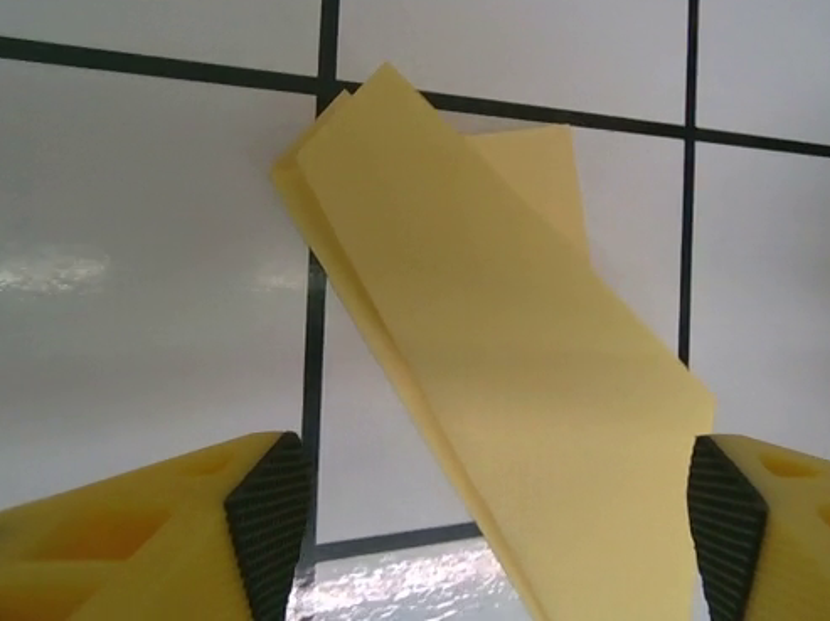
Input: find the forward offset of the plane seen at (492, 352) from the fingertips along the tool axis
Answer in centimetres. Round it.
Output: 6 cm.
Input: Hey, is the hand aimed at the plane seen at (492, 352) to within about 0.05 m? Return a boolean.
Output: True
